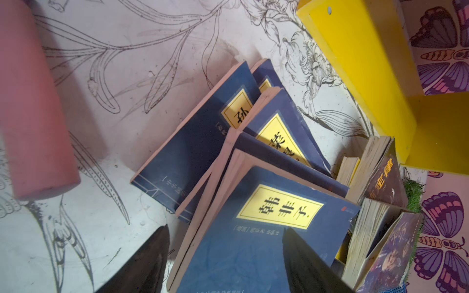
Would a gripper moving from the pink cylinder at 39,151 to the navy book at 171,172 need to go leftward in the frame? No.
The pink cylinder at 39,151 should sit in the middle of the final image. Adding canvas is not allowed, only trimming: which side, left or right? Right.
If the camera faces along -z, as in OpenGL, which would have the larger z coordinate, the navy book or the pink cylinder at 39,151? The pink cylinder.
